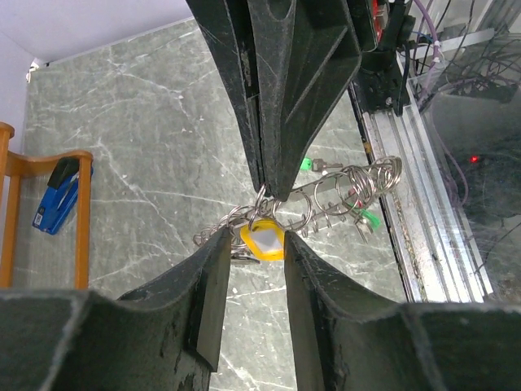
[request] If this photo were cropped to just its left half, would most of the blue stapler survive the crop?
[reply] Yes
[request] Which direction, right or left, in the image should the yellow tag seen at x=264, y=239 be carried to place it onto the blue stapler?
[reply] Left
